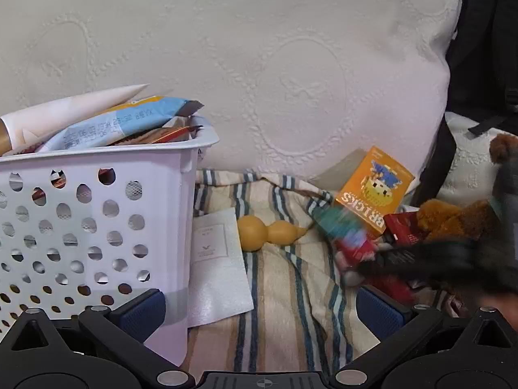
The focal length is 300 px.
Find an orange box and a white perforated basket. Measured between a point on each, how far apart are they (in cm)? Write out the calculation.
Orange box: at (375, 191), depth ≈ 39.4 cm
White perforated basket: at (11, 242), depth ≈ 11.0 cm
Difference across the image ≈ 28.0 cm
Depth difference = 39.4 − 11.0 = 28.4 cm
Straight-line distance = √(difference across the image² + depth difference²) = √(28.0² + 28.4²) = 39.9 cm
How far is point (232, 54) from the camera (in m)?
0.374
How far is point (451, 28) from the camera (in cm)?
39.8
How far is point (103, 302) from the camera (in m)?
0.145
